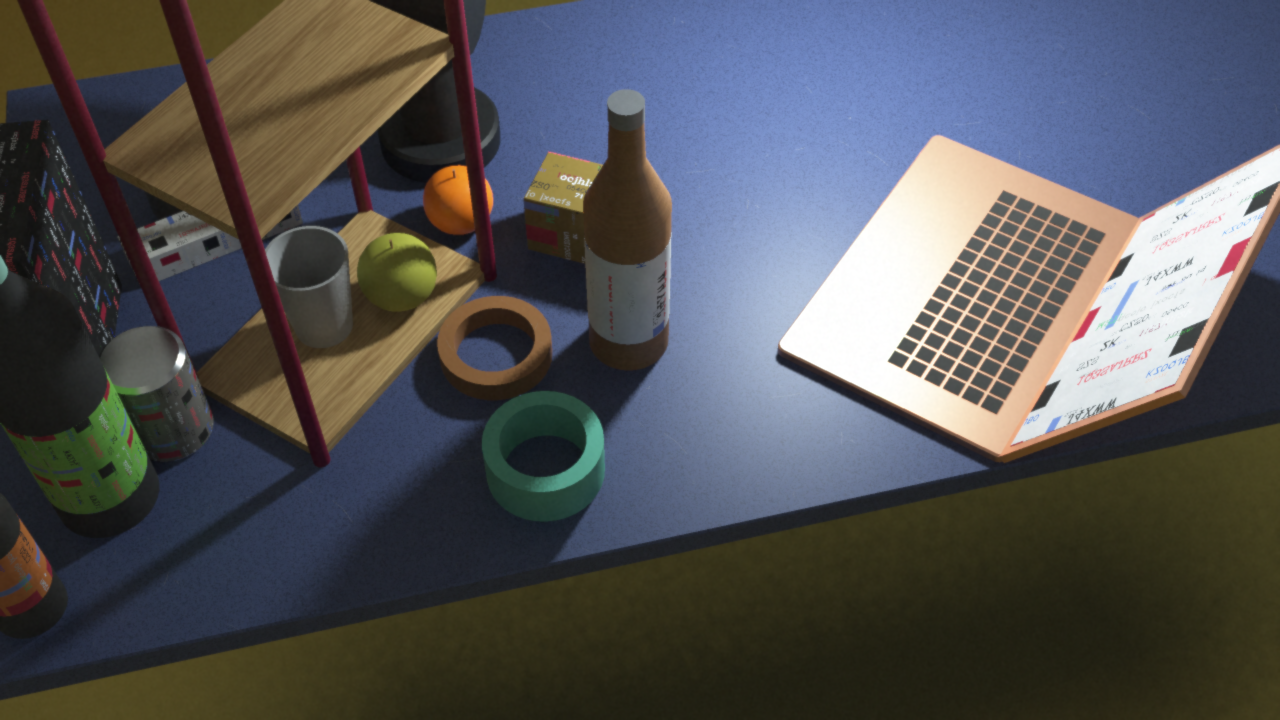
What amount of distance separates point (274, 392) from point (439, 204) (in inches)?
9.69

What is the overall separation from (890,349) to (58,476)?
73.7cm

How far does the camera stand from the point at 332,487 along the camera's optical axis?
4.129 feet

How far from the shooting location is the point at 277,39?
117.2 centimetres

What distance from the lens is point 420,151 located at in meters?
1.465

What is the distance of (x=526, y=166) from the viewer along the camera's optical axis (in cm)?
150.1

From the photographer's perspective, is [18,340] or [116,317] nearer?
[18,340]

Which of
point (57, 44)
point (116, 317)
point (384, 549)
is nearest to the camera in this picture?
point (57, 44)

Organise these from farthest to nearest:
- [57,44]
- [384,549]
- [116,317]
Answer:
[116,317] > [384,549] > [57,44]

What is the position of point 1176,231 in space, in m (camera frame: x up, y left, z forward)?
(0.120, -0.502, 1.331)

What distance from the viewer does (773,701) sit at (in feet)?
5.840

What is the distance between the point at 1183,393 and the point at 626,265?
45.9 cm

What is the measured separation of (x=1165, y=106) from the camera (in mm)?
1556

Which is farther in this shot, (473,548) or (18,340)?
(473,548)

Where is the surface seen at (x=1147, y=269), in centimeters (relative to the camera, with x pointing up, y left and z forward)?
(8.4, -47.0, 131.7)

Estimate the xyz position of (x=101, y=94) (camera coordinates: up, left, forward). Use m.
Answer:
(0.293, 0.594, 1.569)

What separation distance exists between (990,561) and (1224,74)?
0.691m

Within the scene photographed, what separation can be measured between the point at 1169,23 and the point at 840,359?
2.142ft

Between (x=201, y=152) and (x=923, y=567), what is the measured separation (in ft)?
3.805

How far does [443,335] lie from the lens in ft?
4.370

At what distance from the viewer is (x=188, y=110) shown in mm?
1120

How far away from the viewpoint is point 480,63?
160.0cm

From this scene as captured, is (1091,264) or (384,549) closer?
(384,549)
